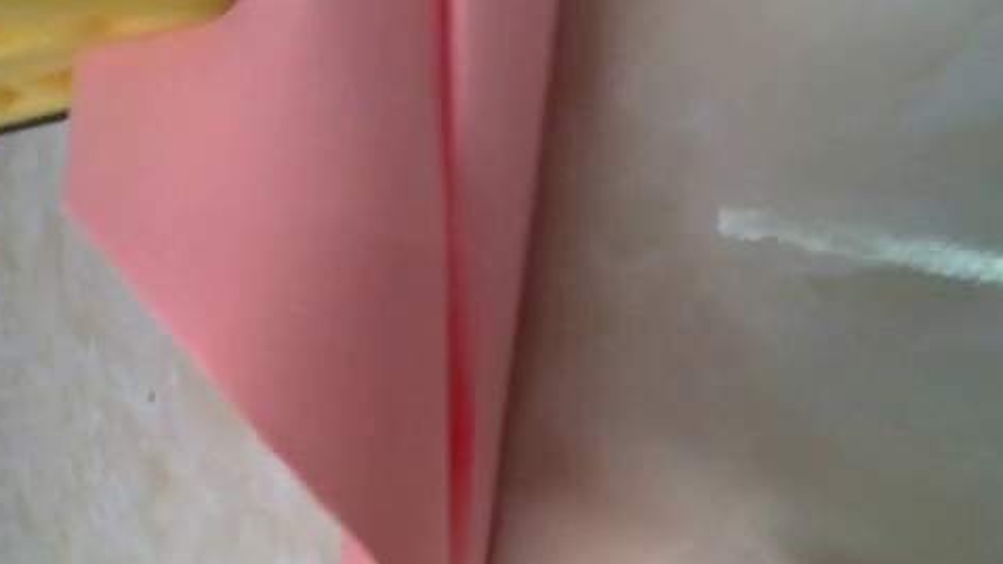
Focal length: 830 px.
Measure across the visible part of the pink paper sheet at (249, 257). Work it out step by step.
True span: about 5.9 cm
Opposite edges: (92, 239), (518, 290)
Span in the image = sqrt((518 - 92)^2 + (290 - 239)^2) = 429 px
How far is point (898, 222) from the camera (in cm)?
9.4
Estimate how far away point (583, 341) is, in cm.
12.6
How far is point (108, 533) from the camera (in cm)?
26.0
